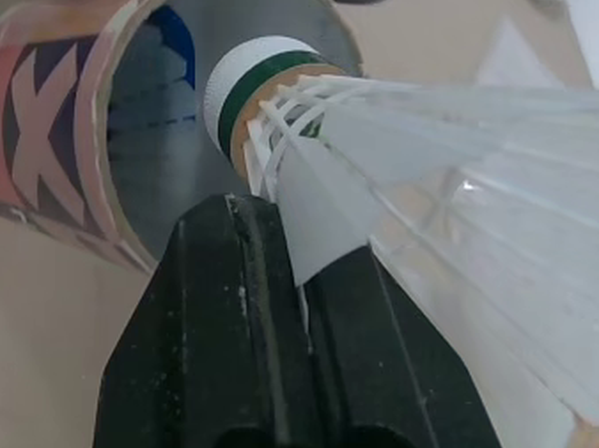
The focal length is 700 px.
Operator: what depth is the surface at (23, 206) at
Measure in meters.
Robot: 0.153 meters from the camera.
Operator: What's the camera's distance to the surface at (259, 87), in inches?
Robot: Close to 4.1 inches.
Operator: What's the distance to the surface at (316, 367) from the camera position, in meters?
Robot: The camera is 0.065 meters from the surface at (316, 367).
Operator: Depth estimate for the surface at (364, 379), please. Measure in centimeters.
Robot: Looks like 6.3 centimeters.
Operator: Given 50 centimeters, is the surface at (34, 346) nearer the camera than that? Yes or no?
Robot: yes
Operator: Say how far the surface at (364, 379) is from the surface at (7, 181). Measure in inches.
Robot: 4.7 inches or so.
